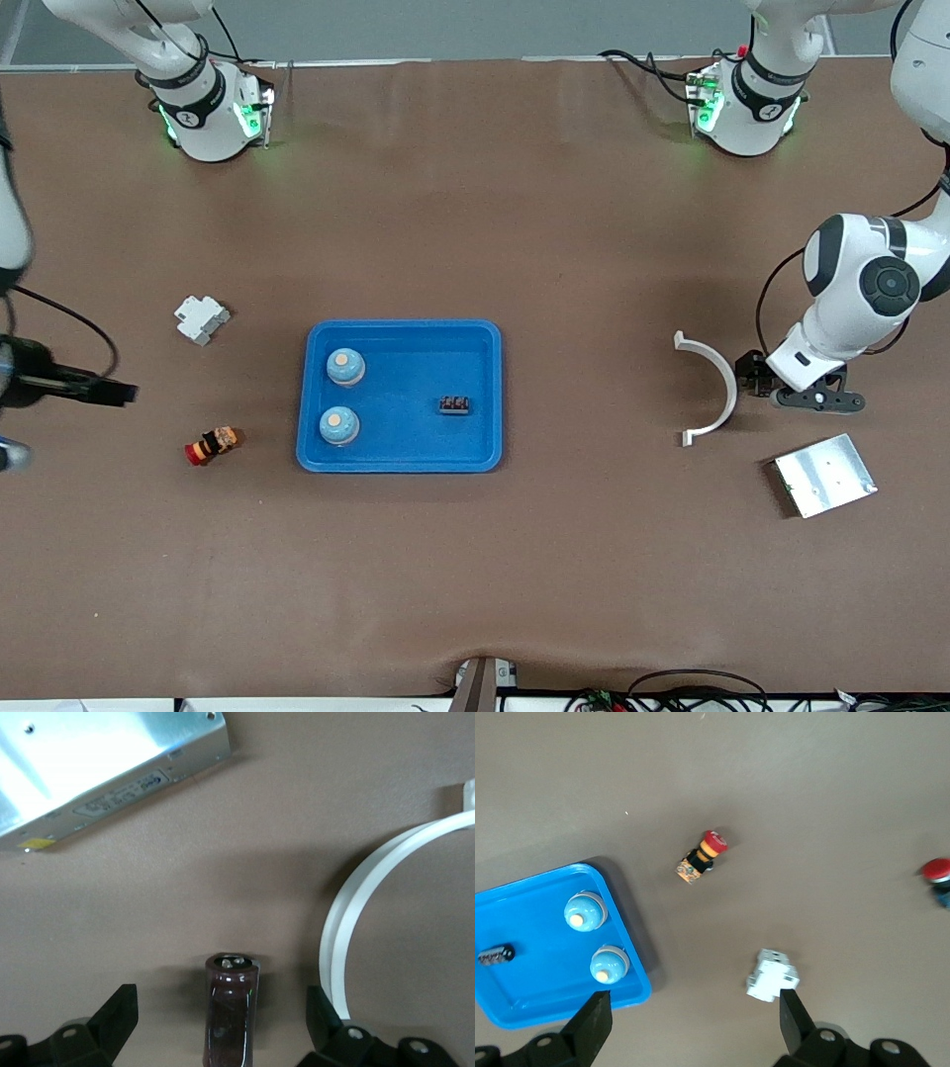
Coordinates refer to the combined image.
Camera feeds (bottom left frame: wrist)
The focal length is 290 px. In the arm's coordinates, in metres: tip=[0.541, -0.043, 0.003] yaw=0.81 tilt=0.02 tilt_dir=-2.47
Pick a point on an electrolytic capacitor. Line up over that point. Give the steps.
Electrolytic capacitor: pixel (231, 1008)
Spot straight below the gripper: (222, 1000)
Gap right in the image ≈ 0.005 m
Gap up in the image ≈ 0.002 m
Image right, in the arm's axes = (cos(yaw), sin(yaw)) = (cos(0.81), sin(0.81)) = (0.689, 0.724)
Image up, in the arm's axes = (-sin(yaw), cos(yaw)) = (-0.724, 0.689)
Move = gap right × image right + gap up × image up = 0.005 × (0.689, 0.724) + 0.002 × (-0.724, 0.689) = (0.002, 0.005) m
New position = tip + move = (0.541, -0.043) + (0.002, 0.005) = (0.543, -0.038) m
Length of the move = √(0.002² + 0.005²) = 0.005 m
Lined up before the move (within 0.02 m)? 0.005 < 0.02, so yes
